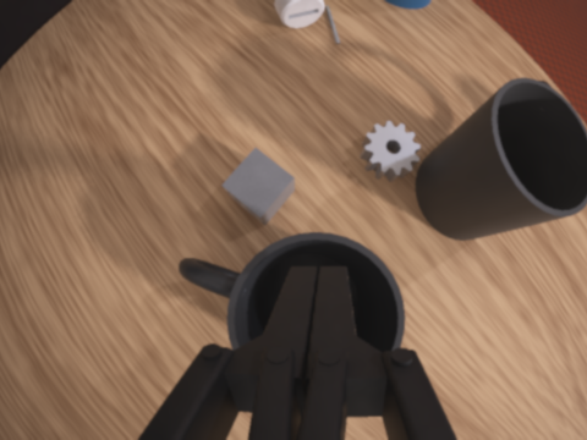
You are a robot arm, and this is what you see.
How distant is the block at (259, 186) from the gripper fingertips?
9.8 centimetres in a straight line.
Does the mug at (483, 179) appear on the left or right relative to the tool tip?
Right, I think.
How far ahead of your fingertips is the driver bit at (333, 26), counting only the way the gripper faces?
Close to 19.6 centimetres.
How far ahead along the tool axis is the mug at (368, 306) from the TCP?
5.9 centimetres more.
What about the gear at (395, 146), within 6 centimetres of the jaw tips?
no
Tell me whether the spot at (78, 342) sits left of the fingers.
yes
